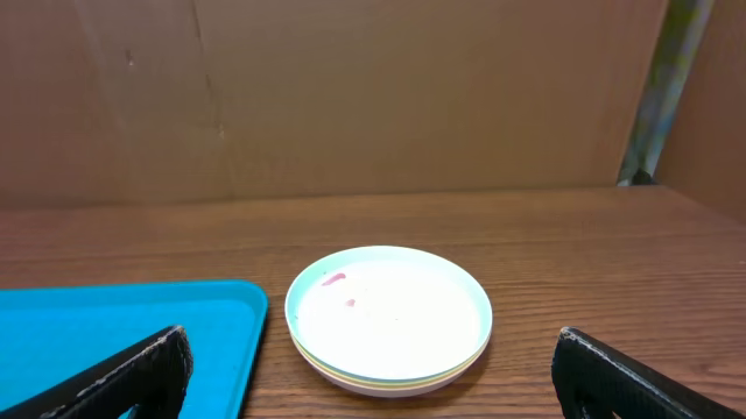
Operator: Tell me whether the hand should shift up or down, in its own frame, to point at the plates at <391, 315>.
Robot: down
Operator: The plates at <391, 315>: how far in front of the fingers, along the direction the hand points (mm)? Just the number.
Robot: 207
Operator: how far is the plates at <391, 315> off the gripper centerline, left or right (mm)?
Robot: 19 to the right
